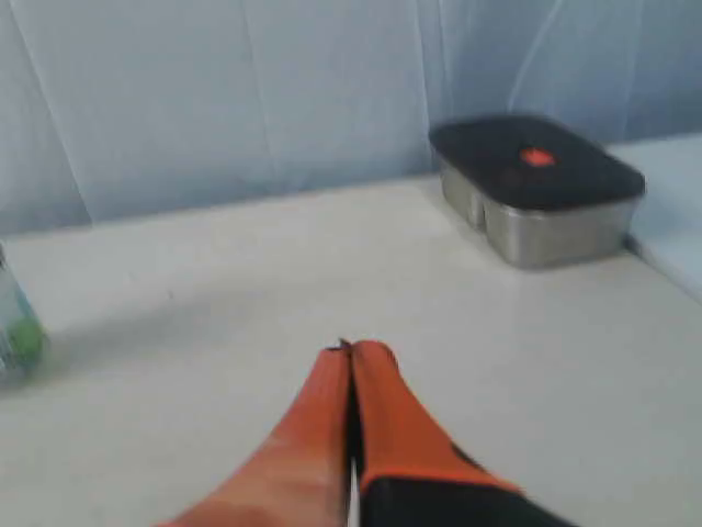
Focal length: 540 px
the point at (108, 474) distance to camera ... 35.6 cm
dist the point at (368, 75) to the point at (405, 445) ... 64.5 cm
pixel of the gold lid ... not found
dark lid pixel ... (534, 187)
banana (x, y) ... not visible
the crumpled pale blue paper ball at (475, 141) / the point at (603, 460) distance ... not in frame
